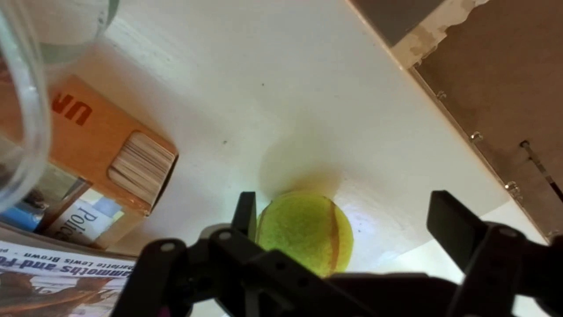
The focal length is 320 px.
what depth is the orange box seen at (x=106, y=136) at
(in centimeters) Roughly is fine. 17 cm
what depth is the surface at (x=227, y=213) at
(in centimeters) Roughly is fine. 24 cm
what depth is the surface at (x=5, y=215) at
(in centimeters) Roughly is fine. 15 cm
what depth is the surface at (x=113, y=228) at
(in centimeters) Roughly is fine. 17 cm
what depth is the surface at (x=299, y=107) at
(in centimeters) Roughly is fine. 18 cm
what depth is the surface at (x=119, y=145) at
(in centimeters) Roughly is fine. 17 cm
